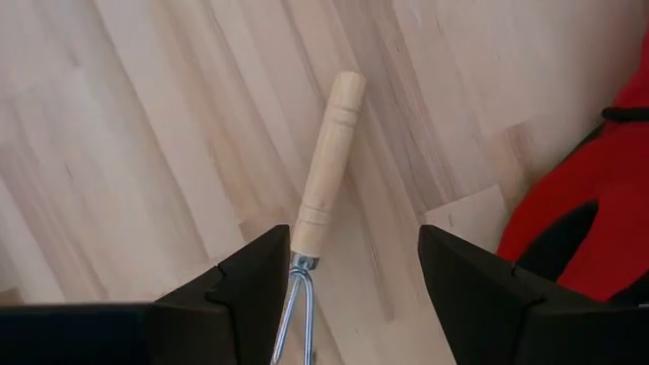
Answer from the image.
Could you work out the distance between point column 304, row 217 and the rake at column 323, row 166? I need it in centimetres.
Answer:
2.7
Estimate the camera's range to the rake at column 323, row 166. I need it in centimetres.
Answer:
15.9
Which one is closer up, point column 579, row 157 or point column 208, row 287?
Answer:
point column 208, row 287
Estimate depth: point column 304, row 217. I need it in centimetres.
Answer:
16.1
what depth is point column 475, row 85 at
I need it in centimetres.
Answer:
16.7
depth of point column 134, row 346
I need it in centimetres.
Answer:
3.6
